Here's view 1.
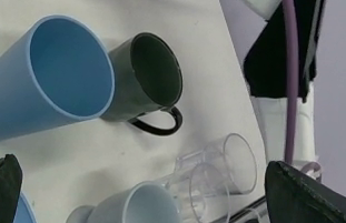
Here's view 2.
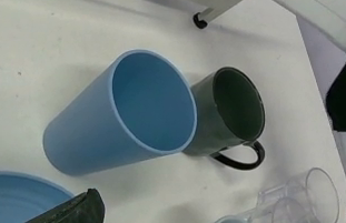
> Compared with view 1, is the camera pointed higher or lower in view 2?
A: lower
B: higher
B
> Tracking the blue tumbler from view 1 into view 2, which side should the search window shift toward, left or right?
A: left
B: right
B
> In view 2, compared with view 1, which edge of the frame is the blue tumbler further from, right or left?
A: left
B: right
A
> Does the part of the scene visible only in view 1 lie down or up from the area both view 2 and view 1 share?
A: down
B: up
A
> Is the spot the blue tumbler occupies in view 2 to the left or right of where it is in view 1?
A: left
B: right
B
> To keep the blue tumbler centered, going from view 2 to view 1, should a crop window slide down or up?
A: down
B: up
B
